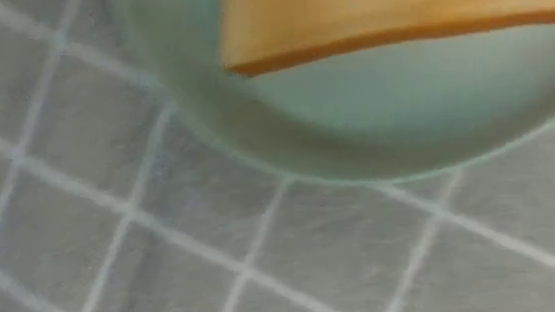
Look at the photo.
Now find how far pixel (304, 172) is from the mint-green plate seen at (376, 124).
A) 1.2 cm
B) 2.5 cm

B)

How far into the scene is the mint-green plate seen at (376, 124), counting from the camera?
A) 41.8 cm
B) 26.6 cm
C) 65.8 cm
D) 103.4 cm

B)

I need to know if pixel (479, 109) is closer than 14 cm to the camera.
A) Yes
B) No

B)

